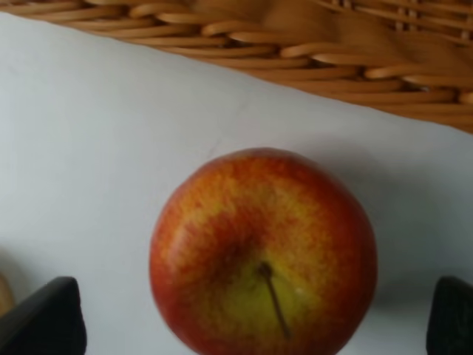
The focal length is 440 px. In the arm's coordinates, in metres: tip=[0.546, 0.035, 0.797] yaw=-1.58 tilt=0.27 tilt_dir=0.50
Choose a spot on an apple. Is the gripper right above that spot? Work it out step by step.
Apple: pixel (262, 251)
Going straight down, the gripper lands at: (258, 273)
Offset right in the picture: about 0.001 m
Offset up in the picture: about 0.006 m
Picture right, in the arm's axes = (cos(yaw), sin(yaw)) = (cos(-1.58), sin(-1.58)) = (-0.009, -1.000)
Picture up, in the arm's axes = (-sin(yaw), cos(yaw)) = (1.000, -0.009)
Move = offset right * picture right + offset up * picture up = 0.001 * (-0.009, -1.000) + 0.006 * (1.000, -0.009) = (0.006, -0.001) m
Goal = tip + move = (0.546, 0.035) + (0.006, -0.001) = (0.552, 0.034) m
Distance to move = sqrt(0.006^2 + (-0.001)^2) = 0.006 m
Lined up (within 0.02 m)? 0.006 < 0.02, so yes
